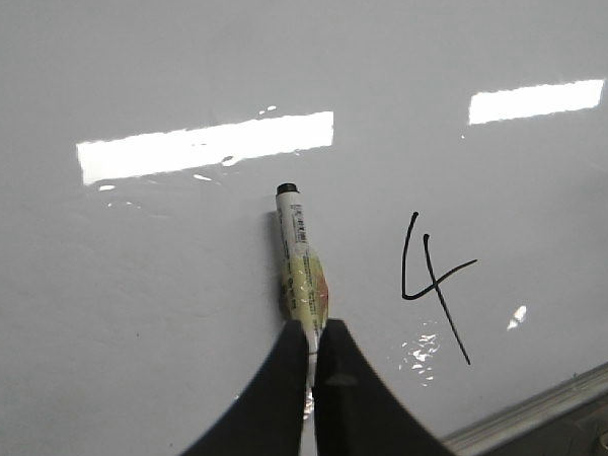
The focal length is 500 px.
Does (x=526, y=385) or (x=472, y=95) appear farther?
(x=472, y=95)

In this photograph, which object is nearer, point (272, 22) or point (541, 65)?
point (272, 22)

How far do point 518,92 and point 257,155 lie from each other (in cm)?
23.9

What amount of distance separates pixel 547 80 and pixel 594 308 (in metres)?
0.20

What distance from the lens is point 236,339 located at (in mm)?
287

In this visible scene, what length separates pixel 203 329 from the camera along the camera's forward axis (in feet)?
0.93

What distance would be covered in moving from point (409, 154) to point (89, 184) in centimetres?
21.4

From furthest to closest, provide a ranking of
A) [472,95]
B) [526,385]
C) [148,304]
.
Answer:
[472,95] > [526,385] > [148,304]

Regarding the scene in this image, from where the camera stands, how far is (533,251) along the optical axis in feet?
1.22

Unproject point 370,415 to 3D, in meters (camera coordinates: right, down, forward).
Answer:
(0.010, 0.028, 0.076)

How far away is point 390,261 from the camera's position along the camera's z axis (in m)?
0.33

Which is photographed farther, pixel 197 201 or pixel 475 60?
pixel 475 60

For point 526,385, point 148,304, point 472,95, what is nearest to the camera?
point 148,304

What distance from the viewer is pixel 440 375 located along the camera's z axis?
31.4 centimetres

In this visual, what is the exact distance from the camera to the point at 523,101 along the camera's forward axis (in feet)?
1.37

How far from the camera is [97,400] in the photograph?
0.26 metres

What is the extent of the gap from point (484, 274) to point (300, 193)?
0.14 metres

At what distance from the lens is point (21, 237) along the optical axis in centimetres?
26.8

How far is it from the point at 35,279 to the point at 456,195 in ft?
0.90

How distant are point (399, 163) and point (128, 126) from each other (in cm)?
18.3

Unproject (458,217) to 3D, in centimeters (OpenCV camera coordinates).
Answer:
(11.1, -0.8, 35.7)

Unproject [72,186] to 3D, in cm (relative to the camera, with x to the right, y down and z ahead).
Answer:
(-13.0, -2.3, 28.5)

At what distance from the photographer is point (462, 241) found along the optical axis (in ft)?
1.16
